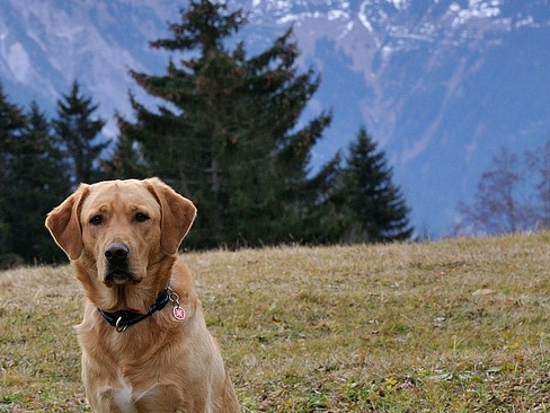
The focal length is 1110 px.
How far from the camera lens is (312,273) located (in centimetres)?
1657

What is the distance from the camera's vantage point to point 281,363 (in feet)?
37.9

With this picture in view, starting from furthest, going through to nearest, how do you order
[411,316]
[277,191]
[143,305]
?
[277,191] → [411,316] → [143,305]

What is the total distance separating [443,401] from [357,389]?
0.91 metres

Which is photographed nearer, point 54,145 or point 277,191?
point 277,191

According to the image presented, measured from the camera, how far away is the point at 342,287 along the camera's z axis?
15.5 m

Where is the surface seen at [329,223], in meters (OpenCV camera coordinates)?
(1.82, 0.61, 38.16)

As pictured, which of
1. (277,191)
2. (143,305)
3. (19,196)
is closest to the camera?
(143,305)

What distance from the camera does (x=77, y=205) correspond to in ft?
19.0

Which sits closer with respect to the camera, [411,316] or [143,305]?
[143,305]

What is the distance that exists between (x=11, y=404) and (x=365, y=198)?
44677mm

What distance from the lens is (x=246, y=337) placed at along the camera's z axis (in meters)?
13.0

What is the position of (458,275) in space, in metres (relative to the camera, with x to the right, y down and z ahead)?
(2.62, 1.02, 16.40)

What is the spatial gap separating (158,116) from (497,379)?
2952 cm

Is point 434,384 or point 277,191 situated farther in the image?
point 277,191

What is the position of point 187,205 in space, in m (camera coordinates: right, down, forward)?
(-0.46, 0.00, 5.84)

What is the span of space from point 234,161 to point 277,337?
84.2 ft

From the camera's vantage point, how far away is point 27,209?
2000 inches

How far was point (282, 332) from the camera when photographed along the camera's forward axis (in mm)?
13284

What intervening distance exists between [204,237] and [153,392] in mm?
31504

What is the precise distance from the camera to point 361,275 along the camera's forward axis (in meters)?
16.4

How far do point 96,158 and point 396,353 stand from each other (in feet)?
150

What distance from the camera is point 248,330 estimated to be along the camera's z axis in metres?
13.4
